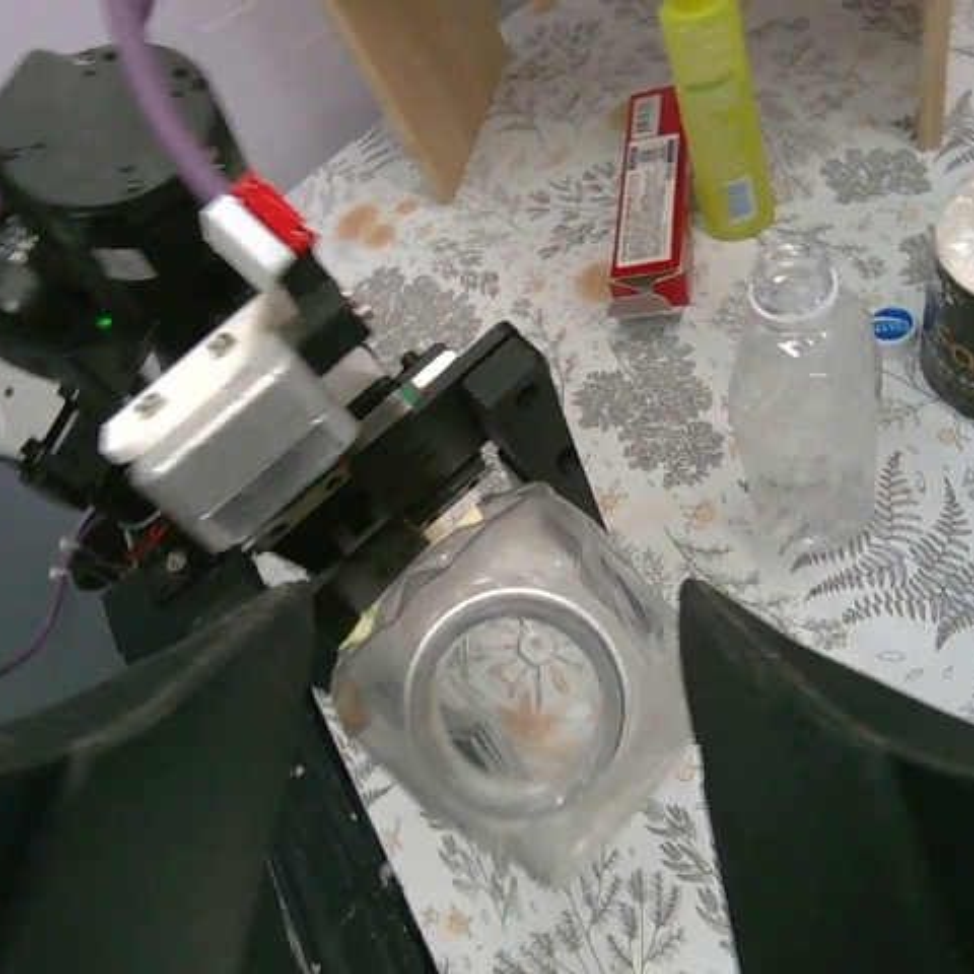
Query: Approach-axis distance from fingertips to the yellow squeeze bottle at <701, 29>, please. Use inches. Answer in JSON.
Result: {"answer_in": 15.6}
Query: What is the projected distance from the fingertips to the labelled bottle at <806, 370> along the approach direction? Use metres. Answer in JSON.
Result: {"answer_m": 0.153}
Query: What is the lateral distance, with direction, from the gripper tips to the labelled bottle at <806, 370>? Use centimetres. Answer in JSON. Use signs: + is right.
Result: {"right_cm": 11.8}
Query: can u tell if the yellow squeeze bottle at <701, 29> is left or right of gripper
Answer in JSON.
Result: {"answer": "right"}
